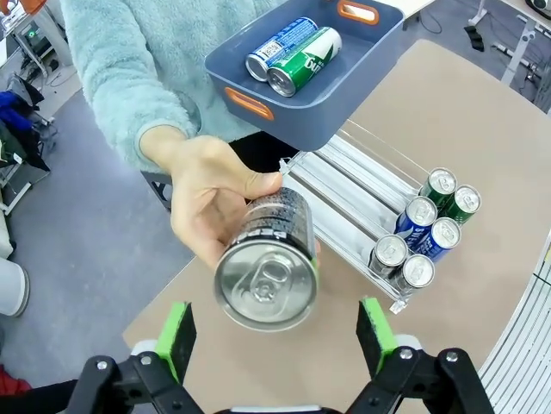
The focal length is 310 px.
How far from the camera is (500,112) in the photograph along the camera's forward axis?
2.190 feet

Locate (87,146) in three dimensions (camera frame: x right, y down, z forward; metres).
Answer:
(-1.472, -0.490, 2.072)

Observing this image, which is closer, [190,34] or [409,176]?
[190,34]

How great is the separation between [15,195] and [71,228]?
2.935 ft

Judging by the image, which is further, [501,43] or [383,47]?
[501,43]

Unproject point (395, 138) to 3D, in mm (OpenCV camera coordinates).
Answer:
(278, -165, 676)

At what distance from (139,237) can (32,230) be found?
1047mm

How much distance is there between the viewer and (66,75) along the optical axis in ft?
8.686

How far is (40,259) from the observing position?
170.2 cm

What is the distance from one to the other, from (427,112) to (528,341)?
653 millimetres

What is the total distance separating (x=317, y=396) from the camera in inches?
19.27

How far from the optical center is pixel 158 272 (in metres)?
1.582

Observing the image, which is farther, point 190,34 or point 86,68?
point 190,34

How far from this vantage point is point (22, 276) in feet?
5.111

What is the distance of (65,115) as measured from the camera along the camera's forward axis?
2310 mm

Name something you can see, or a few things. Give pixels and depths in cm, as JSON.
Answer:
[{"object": "green can", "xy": [303, 60], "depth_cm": 40.1}, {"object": "blue-white can", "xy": [280, 47], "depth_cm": 42.0}]

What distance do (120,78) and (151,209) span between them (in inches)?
59.07

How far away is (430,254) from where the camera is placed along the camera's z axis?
0.475 metres
